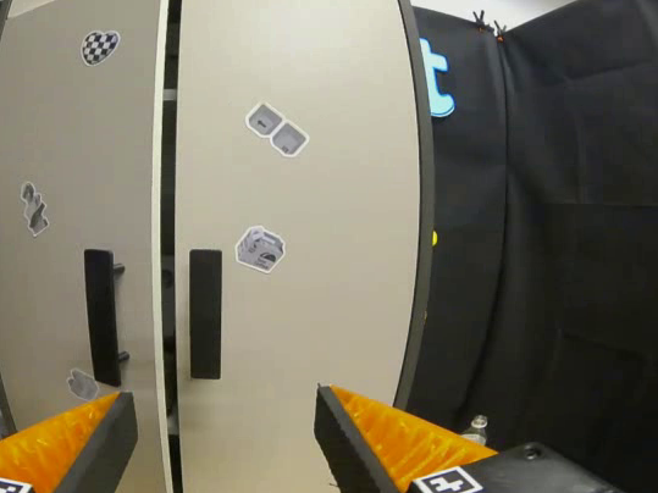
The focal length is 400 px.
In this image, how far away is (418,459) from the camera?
0.094m

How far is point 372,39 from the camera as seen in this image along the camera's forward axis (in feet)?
1.299

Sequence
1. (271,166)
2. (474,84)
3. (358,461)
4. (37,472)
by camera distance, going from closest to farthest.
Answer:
(37,472) → (358,461) → (271,166) → (474,84)

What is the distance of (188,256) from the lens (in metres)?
0.366

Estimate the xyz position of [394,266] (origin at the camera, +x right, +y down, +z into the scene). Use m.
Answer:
(0.073, 0.025, 0.425)

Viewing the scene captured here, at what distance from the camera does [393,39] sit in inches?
15.81

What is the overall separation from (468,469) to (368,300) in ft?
1.125

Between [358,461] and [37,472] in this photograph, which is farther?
[358,461]

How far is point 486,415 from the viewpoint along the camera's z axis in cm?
121.0

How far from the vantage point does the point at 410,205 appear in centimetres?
42.2

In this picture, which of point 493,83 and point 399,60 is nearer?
point 399,60

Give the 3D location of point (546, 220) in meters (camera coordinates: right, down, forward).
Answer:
(0.680, -0.074, 1.073)

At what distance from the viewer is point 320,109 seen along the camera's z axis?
39.0 centimetres

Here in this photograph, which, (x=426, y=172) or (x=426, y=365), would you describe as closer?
(x=426, y=172)

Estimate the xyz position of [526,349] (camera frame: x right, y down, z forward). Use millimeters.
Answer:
(655, 367, 1106)

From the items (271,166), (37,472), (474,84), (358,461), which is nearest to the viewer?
(37,472)

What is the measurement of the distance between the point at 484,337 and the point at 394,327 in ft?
3.307

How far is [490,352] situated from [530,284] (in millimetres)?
303

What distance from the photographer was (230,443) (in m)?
0.412

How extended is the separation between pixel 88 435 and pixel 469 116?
4.296 feet

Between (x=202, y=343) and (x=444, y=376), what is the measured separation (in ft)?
3.646

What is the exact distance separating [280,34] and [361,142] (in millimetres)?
163

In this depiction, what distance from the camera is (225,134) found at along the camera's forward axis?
370 mm
